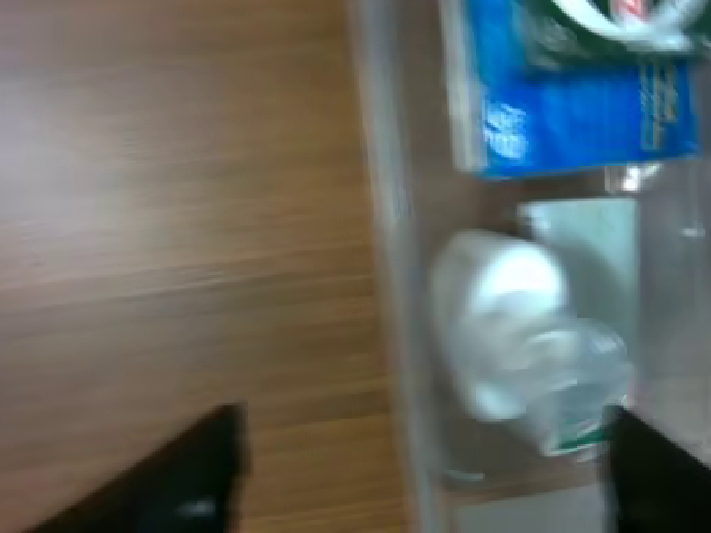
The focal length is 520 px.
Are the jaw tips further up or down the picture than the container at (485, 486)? up
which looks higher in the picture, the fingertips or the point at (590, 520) the fingertips
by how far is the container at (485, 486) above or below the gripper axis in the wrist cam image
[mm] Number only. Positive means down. 164
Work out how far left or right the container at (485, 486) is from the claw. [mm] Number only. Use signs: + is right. 32
